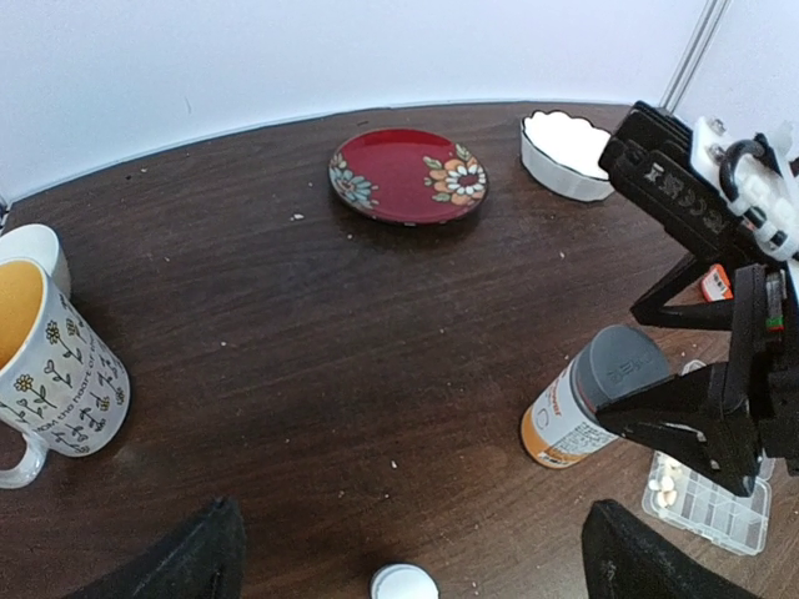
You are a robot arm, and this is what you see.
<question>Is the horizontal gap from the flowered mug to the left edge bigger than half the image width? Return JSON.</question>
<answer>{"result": "no"}</answer>
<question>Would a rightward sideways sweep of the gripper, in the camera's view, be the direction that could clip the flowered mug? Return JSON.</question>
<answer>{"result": "no"}</answer>
